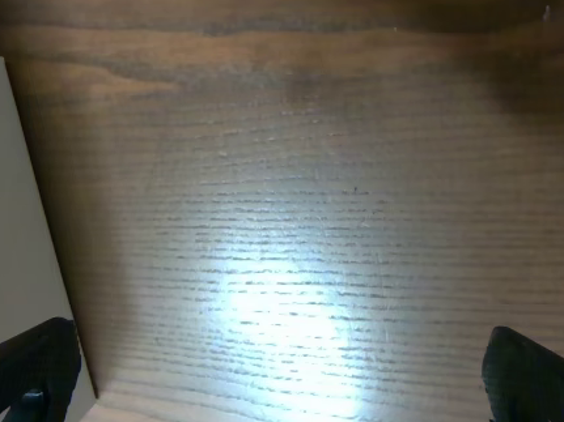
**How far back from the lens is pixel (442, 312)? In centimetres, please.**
roughly 18.2 centimetres

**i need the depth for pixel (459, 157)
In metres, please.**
roughly 0.164 metres

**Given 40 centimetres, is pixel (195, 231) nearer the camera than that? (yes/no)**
yes

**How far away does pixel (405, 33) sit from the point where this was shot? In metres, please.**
roughly 0.155 metres

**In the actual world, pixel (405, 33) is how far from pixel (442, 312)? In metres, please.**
roughly 0.115 metres

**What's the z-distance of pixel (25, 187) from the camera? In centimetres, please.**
roughly 19.9 centimetres

